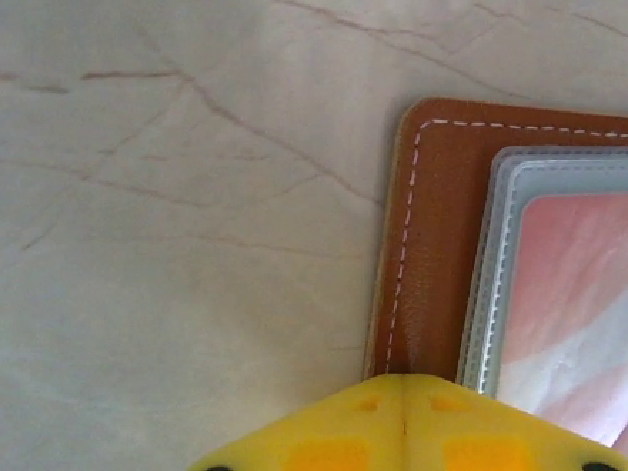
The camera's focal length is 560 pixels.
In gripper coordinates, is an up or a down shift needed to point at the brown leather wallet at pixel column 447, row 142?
Up.
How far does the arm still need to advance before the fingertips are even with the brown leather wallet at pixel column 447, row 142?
0.3 inches.
